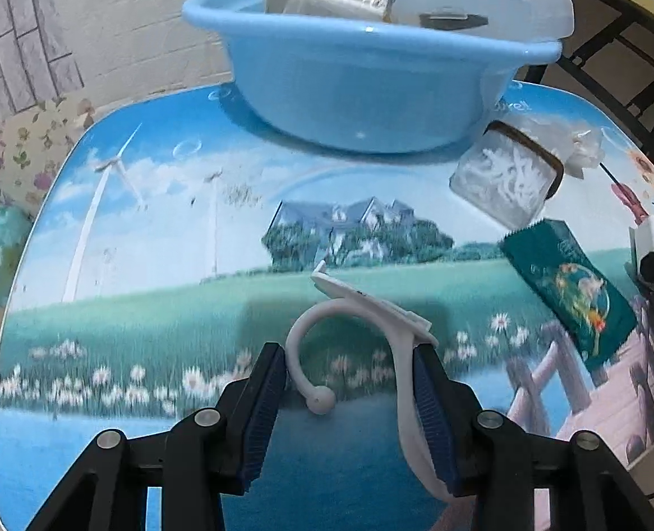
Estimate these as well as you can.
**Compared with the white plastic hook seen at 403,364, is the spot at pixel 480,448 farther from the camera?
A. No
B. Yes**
A

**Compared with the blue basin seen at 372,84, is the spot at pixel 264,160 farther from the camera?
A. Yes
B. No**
A

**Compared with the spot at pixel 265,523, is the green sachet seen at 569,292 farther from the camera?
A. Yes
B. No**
A

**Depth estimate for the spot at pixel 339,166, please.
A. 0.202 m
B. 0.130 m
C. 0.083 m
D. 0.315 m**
A

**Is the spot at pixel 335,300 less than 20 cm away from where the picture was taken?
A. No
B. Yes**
B

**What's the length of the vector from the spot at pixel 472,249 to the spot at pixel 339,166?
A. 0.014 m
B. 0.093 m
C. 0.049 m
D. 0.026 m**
B

